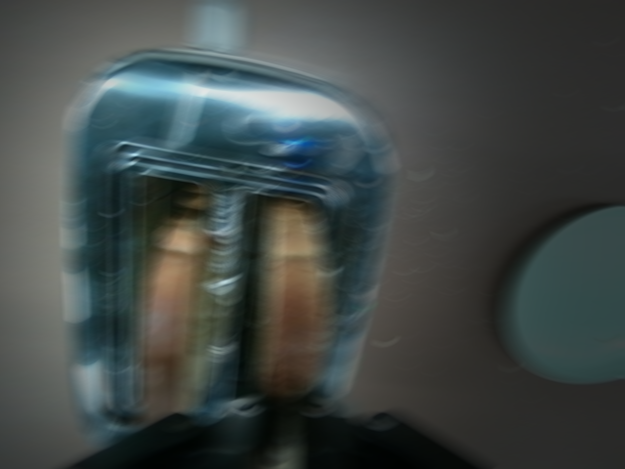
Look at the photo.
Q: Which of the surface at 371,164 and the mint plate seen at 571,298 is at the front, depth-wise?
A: The surface at 371,164.
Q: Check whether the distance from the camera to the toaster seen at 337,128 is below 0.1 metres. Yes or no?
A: No.
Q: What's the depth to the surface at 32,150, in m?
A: About 0.345 metres.
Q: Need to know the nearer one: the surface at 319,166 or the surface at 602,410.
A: The surface at 319,166.
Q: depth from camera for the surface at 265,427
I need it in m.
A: About 0.115 metres.
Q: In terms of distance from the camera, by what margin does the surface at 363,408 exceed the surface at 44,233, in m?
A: About 0.076 metres.
